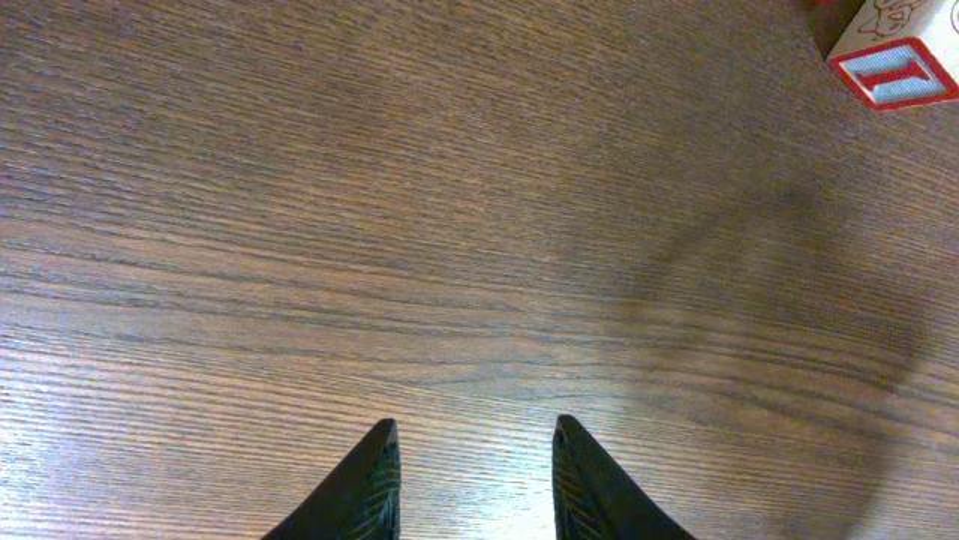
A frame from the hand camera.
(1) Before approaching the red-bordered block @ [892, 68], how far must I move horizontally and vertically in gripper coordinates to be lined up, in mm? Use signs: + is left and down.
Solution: -134, -63
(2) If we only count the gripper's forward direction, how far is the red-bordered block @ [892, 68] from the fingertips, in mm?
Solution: 99
